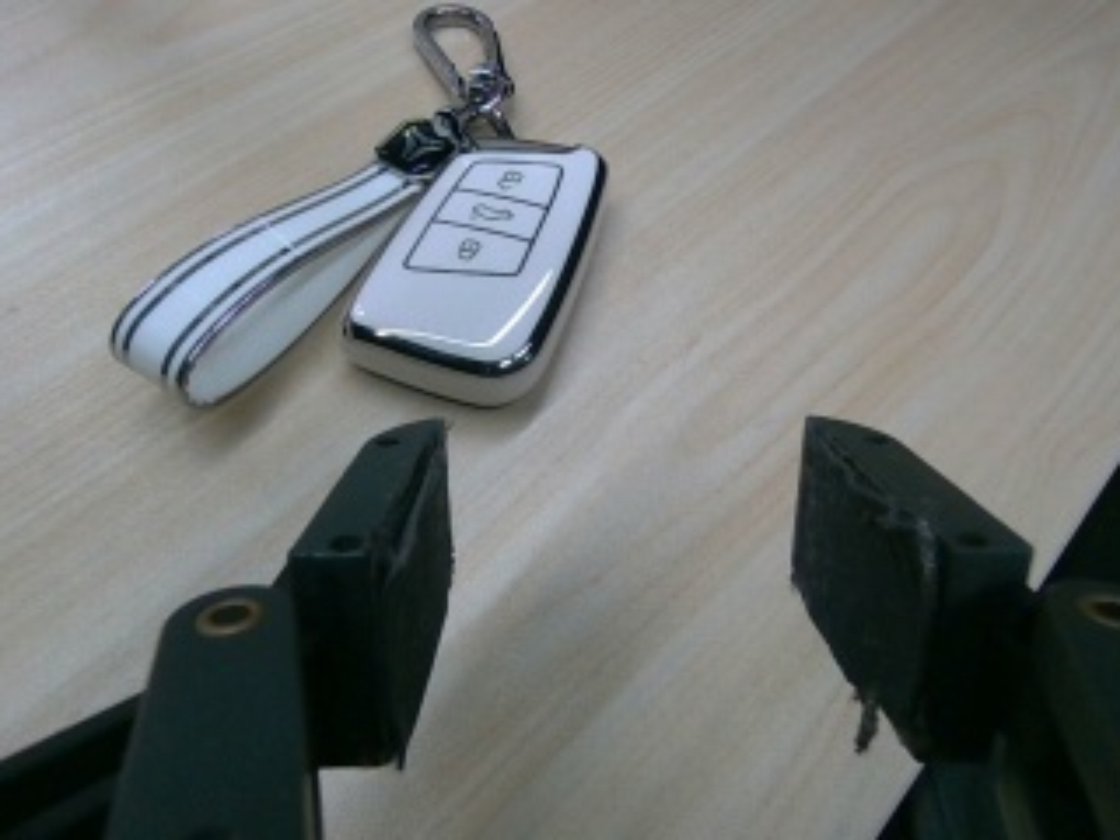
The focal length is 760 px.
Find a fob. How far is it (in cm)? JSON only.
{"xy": [460, 306], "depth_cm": 14.5}
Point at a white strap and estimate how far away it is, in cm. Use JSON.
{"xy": [236, 302], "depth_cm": 13.8}
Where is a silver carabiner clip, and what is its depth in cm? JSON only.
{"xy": [481, 89], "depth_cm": 19.6}
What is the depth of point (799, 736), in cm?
12.6
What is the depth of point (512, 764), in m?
0.121
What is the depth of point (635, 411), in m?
0.156
